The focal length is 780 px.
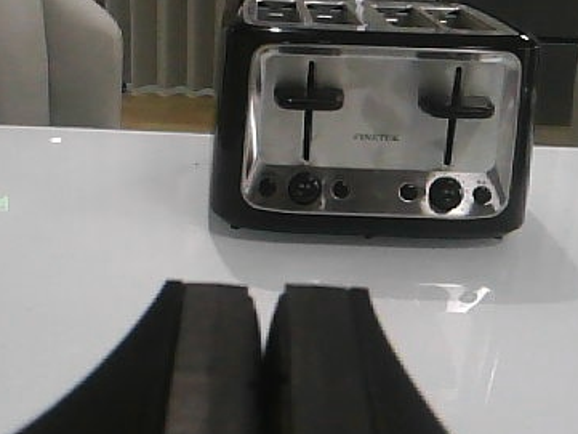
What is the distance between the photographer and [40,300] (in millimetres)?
540

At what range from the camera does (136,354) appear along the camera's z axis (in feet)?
0.32

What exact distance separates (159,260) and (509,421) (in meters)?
0.29

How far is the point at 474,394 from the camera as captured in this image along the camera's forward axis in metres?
0.47

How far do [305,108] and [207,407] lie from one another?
524mm

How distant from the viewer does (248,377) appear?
0.10 meters

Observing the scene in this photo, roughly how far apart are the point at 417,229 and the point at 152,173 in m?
0.29

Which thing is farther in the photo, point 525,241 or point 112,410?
point 525,241

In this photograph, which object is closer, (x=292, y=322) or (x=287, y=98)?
(x=292, y=322)

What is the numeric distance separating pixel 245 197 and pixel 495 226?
0.21 metres

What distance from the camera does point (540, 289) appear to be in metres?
0.60

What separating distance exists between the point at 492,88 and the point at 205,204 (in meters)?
0.27

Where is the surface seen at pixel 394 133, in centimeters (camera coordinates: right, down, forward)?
(8.5, -6.7, 63.1)

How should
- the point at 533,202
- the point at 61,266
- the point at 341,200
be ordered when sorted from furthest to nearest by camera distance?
1. the point at 533,202
2. the point at 341,200
3. the point at 61,266

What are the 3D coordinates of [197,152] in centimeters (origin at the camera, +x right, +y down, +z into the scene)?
(-10.1, -7.1, 86.0)

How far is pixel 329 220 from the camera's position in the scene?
645 millimetres

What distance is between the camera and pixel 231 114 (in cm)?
62.2

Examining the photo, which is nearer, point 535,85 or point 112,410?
point 112,410

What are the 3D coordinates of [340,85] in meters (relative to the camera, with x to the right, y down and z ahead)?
(0.040, -0.103, 0.612)

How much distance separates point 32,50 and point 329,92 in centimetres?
111.8

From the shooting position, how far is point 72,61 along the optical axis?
5.217ft

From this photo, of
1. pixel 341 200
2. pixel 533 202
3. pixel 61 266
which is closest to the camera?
pixel 61 266

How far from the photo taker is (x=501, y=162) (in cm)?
64.1
